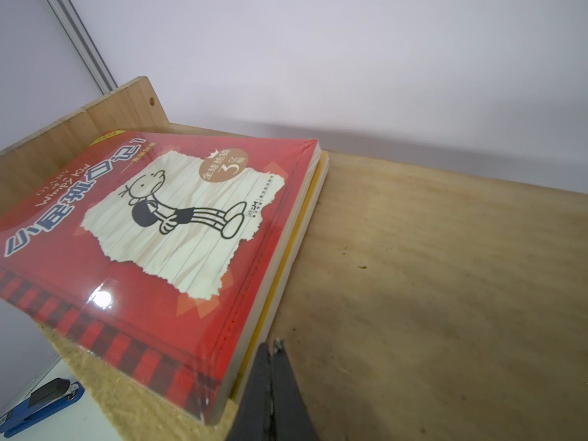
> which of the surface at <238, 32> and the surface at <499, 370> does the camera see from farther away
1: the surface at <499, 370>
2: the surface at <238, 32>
2
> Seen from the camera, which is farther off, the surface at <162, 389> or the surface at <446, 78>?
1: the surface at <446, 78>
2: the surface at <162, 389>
1
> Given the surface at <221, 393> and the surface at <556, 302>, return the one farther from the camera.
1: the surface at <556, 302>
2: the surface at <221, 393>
1
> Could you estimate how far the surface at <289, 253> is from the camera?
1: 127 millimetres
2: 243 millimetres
1
